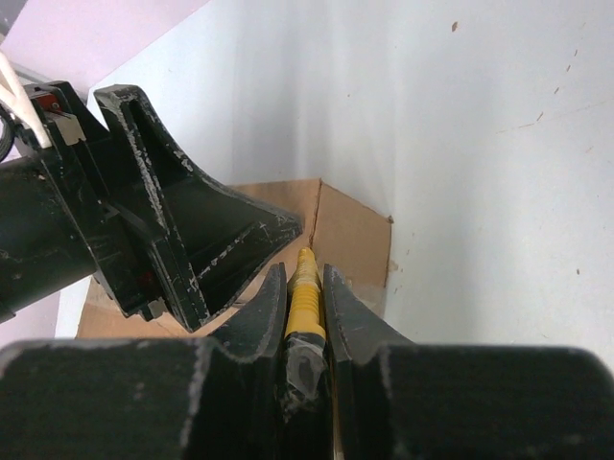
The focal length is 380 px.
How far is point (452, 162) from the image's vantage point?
276 millimetres

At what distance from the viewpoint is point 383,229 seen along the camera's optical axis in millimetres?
283

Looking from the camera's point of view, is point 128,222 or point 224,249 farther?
point 224,249

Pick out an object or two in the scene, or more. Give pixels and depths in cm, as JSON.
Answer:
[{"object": "knife", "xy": [304, 302], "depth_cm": 10.8}]

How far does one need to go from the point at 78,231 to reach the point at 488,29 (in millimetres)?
299

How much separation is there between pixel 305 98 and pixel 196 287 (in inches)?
10.89

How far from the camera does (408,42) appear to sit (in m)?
0.32

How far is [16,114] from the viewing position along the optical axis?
5.20 inches

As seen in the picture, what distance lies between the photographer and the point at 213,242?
17.1 centimetres

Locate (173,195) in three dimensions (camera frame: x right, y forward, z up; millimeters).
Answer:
(-55, 150, 15)

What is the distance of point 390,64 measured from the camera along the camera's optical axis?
323mm

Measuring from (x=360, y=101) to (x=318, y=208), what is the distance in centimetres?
16.2

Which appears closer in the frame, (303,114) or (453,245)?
(453,245)

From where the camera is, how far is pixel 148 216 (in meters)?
0.14

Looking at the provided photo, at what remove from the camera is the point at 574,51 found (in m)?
0.24

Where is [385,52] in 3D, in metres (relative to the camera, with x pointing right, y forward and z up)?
(0.065, 0.329, 0.159)

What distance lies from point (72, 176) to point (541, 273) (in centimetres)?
25.1

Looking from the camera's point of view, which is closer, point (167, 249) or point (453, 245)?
point (167, 249)
